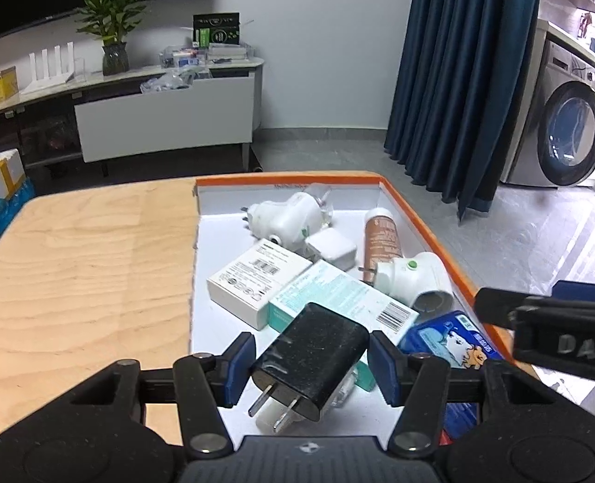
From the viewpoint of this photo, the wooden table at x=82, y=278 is 12.2 in away.
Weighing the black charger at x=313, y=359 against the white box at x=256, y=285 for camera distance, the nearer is the black charger.
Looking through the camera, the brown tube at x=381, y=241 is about 13.6 in away.
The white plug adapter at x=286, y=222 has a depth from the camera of 12.9 in.
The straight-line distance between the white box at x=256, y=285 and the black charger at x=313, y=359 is 6.1 in.
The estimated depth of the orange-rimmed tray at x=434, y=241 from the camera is 12.6 in.
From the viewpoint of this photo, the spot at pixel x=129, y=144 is 40.7 in away.
